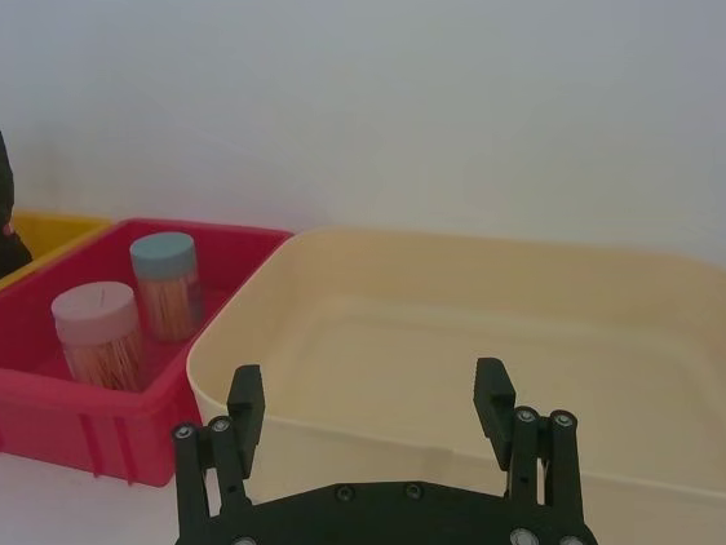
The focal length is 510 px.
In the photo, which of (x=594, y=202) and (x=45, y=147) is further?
(x=45, y=147)

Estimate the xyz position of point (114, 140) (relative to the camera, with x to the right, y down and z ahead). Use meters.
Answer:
(-0.239, -0.128, 0.478)

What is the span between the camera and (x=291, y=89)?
1.405 ft

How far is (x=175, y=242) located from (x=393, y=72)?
223 millimetres

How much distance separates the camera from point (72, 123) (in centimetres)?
48.0

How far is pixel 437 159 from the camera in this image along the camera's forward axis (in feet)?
1.41

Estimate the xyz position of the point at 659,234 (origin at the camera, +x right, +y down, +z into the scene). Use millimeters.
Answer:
(244, -31, 424)

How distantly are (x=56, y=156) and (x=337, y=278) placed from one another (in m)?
0.31

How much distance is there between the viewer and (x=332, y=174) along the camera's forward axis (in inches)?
17.84

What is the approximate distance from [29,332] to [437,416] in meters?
0.31

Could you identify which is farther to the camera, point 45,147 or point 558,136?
point 45,147

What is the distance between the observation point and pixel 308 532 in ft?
0.34

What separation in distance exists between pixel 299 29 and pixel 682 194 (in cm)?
33.3

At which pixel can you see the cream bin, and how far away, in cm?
[474,279], 45.2 cm

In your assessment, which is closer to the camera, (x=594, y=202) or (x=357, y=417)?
(x=357, y=417)

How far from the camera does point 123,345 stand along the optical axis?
32.6cm

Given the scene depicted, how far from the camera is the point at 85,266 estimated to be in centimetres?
43.5

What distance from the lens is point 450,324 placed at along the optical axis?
17.92 inches
